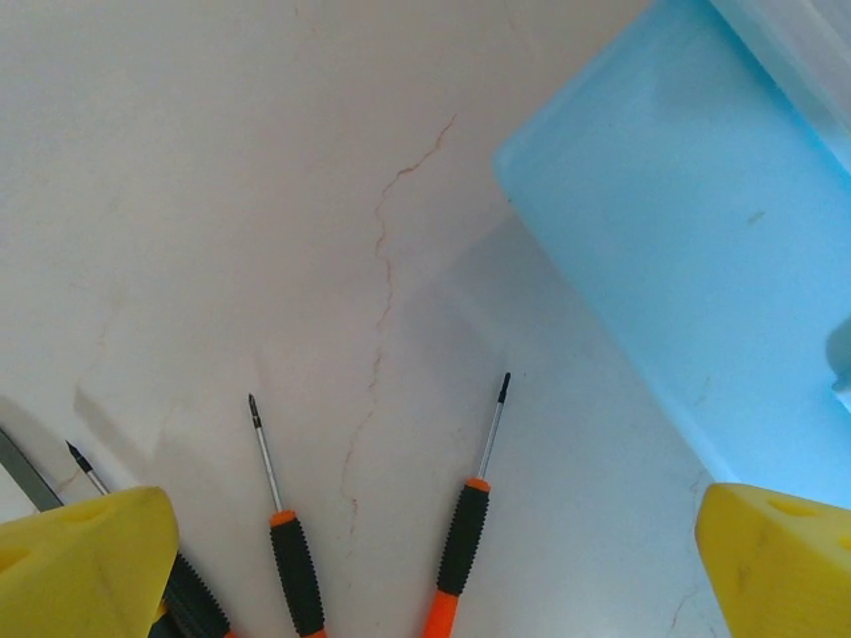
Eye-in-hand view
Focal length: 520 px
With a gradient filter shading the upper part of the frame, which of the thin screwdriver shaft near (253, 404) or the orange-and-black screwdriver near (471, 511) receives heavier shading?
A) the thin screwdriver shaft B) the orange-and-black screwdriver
A)

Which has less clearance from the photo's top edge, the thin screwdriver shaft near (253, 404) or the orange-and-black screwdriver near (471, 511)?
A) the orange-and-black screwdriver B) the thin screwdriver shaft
B)

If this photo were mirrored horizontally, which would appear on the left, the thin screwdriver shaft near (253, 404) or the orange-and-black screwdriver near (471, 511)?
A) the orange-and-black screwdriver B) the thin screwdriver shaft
A)

